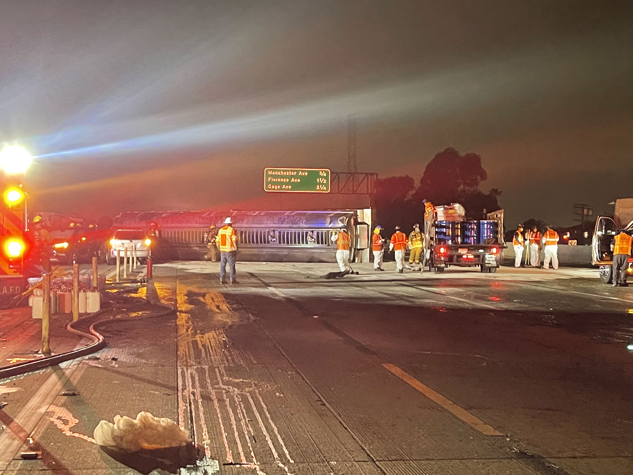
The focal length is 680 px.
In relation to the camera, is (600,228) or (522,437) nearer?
(522,437)

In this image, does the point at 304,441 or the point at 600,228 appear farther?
the point at 600,228

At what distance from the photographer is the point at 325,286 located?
18.9 meters

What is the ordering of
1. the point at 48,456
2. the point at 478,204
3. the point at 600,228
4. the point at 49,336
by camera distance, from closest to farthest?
the point at 48,456 → the point at 49,336 → the point at 600,228 → the point at 478,204

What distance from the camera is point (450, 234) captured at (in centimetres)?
2478

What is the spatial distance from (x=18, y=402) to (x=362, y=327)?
19.9ft

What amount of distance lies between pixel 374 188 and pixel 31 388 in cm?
4000

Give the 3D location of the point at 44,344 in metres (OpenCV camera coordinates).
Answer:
(-3.26, 1.28, 8.11)

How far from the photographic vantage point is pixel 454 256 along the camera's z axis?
24.3m

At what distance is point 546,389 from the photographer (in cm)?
693

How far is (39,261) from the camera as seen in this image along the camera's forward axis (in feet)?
51.7

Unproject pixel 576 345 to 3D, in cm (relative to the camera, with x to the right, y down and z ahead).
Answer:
(368, 152, 954)

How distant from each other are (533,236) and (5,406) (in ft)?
92.5

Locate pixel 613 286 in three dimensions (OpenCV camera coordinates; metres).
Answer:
(8.53, 1.40, 19.41)

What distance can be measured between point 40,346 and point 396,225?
7062cm

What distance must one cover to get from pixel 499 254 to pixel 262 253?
14042 millimetres

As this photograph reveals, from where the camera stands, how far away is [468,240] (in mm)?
24763

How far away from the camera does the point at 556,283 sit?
20.6m

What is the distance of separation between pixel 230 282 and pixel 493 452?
14.8 m

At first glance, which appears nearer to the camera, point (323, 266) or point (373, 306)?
point (373, 306)

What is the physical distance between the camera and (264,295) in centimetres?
1601

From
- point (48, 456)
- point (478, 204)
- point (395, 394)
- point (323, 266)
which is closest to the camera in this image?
point (48, 456)

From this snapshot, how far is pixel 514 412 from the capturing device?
604cm
